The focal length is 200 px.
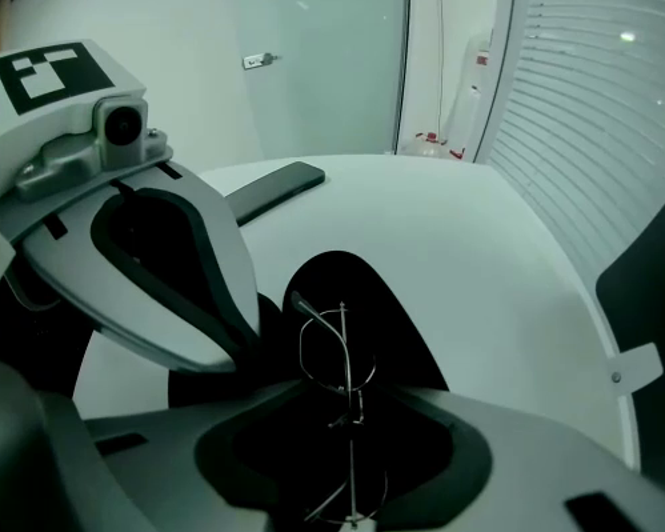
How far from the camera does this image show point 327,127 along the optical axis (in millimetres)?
1094

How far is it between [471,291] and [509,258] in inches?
3.19

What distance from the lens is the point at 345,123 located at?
1.066m

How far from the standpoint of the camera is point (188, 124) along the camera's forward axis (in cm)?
103.9

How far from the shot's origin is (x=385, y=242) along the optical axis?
0.682ft

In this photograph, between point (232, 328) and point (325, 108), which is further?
point (325, 108)

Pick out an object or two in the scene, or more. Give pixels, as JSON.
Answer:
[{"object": "case", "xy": [377, 302]}]

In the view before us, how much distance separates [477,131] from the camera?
0.347 m

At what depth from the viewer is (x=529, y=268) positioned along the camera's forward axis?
16.9 centimetres

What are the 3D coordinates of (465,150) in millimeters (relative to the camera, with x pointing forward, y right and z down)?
(403, 321, -291)

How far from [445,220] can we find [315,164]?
23.1 centimetres

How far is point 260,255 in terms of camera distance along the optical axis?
214 millimetres

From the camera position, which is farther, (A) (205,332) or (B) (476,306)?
(B) (476,306)

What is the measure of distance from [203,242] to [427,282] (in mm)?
172

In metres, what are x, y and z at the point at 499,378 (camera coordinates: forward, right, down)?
(0.112, 0.127, 0.084)

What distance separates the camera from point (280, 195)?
262 millimetres

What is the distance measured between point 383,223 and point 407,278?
0.079 meters

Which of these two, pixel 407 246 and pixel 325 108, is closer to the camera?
pixel 407 246
